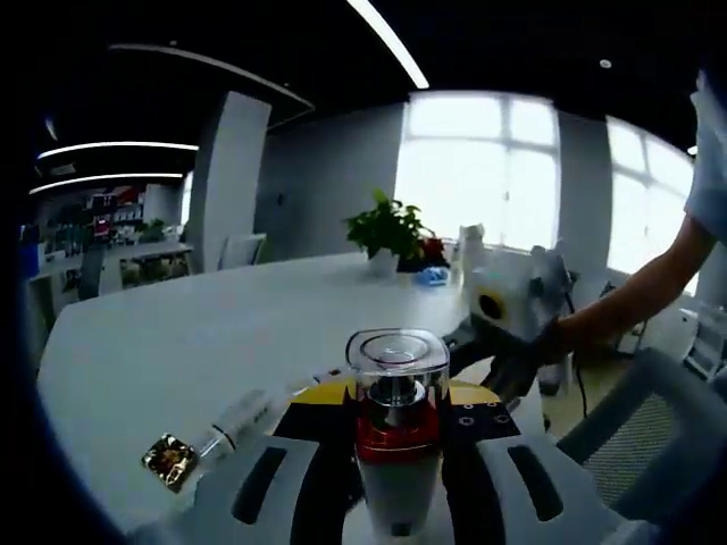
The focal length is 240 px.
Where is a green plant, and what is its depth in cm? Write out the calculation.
Location: (392, 226)
Edges: (357, 214), (420, 245)
Size in the image = sqrt((420 - 357)^2 + (245 - 214)^2) = 70 px
Actual size ≈ 31.6 cm
Distance = focal length * actual size / size in the image = 240 * 31.6 / 70 = 108.3 cm
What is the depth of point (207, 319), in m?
0.43
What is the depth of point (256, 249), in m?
1.26
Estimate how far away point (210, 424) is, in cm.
18.4
